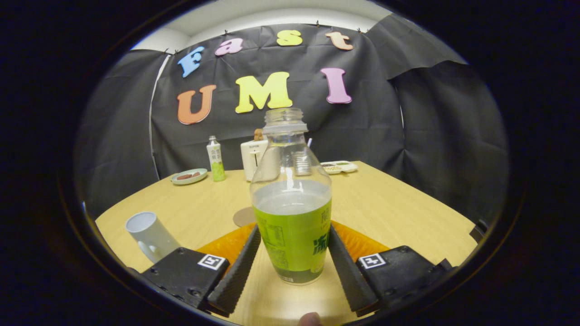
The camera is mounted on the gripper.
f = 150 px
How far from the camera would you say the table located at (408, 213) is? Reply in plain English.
Measured from the camera, the table located at (408, 213) is 0.232 meters away.
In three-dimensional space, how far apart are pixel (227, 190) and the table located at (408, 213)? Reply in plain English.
Straight-line distance, pixel (227, 190) to the table located at (408, 213): 0.536 meters.
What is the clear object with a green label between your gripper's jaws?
A plastic bottle
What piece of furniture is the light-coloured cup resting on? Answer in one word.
Table
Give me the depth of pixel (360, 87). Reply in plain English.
The camera's distance to pixel (360, 87) comes out to 0.693 meters.
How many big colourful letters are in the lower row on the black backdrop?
There are three letters in the lower row.
